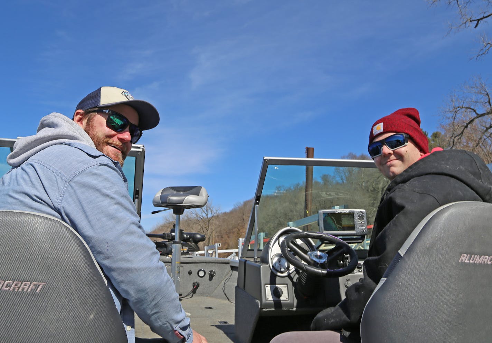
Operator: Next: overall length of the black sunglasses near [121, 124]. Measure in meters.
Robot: 0.159
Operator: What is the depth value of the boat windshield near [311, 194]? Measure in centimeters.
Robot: 322.9
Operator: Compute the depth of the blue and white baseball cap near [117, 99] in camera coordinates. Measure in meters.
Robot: 2.018
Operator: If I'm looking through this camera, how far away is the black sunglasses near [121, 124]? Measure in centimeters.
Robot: 204.1
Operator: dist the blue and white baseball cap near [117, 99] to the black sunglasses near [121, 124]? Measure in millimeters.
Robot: 76
